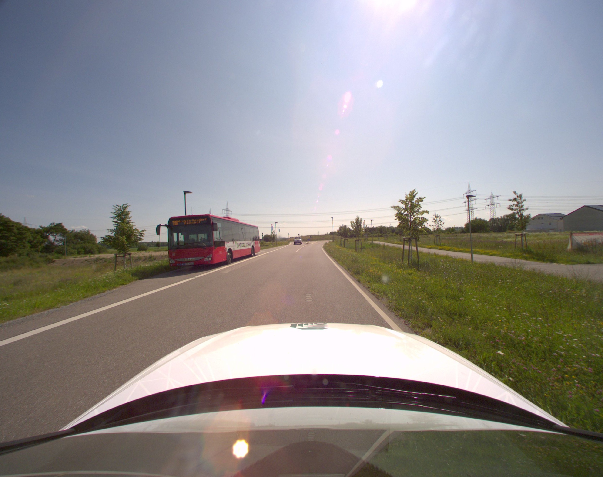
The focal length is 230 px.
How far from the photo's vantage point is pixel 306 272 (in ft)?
32.3

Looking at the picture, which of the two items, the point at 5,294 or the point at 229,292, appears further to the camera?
the point at 5,294

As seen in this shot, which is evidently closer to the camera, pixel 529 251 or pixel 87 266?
pixel 529 251

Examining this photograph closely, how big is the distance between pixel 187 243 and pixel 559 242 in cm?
3172

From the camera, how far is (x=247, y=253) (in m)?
18.7

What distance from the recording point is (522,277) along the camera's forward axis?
8.47 meters

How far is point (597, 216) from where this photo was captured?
6689cm

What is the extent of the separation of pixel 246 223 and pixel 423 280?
51.4ft

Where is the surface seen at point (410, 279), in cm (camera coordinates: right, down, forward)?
(333, 131, 714)

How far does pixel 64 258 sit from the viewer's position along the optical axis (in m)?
48.6

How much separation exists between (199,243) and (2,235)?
79.9m

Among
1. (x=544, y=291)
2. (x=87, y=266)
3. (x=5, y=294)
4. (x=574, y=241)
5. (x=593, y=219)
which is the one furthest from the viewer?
(x=593, y=219)

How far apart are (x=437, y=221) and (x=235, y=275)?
113 feet

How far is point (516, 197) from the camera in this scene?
20.5 m

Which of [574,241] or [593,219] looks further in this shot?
[593,219]

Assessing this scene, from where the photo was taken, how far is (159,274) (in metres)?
11.3

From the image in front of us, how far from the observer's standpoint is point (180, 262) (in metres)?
11.9

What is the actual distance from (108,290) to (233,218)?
30.3ft

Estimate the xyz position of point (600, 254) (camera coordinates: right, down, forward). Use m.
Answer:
(22.37, 1.29, 17.11)

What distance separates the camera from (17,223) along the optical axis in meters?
57.9

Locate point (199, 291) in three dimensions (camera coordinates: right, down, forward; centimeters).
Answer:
(-311, 158, 663)

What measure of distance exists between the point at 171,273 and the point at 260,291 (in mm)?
7316

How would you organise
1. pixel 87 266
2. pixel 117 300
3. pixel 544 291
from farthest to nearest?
pixel 87 266 > pixel 544 291 > pixel 117 300
